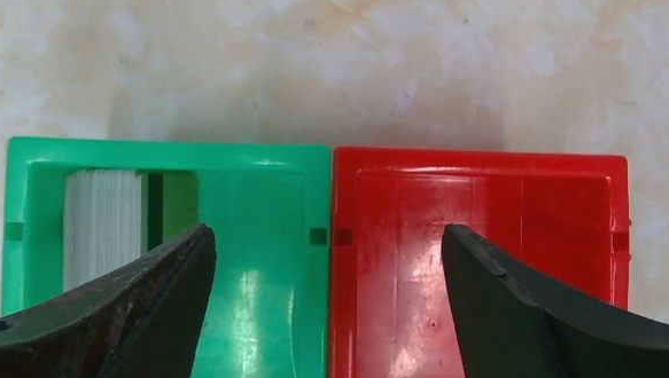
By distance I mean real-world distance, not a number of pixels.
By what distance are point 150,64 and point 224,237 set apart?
100mm

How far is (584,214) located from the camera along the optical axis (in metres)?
0.202

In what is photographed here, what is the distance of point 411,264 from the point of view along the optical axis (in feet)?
0.662

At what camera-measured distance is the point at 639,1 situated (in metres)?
0.279

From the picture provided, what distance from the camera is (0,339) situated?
6.8cm

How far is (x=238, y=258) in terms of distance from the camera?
0.248 m

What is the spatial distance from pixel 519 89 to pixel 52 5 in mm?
257

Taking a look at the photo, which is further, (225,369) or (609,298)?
(225,369)

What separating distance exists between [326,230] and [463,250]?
2.99 inches

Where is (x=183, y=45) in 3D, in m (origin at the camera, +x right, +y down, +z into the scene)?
(-0.081, -0.077, 0.262)

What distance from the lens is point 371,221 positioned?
19.6 centimetres

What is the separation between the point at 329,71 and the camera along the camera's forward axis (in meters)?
0.268

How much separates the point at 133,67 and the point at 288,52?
0.082 meters

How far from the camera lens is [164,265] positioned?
109mm

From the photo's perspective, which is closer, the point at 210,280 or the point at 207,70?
the point at 210,280

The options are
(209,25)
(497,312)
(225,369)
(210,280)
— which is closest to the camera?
(497,312)

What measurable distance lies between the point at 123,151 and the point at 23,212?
0.041 metres

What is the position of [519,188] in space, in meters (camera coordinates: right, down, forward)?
(0.075, 0.000, 0.201)

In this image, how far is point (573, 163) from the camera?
0.641 feet

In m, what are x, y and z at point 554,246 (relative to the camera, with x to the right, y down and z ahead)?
(0.092, 0.024, 0.207)

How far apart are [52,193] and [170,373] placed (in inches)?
4.70

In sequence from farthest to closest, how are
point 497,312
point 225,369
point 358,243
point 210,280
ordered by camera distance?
point 225,369
point 358,243
point 210,280
point 497,312

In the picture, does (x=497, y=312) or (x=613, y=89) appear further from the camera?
(x=613, y=89)
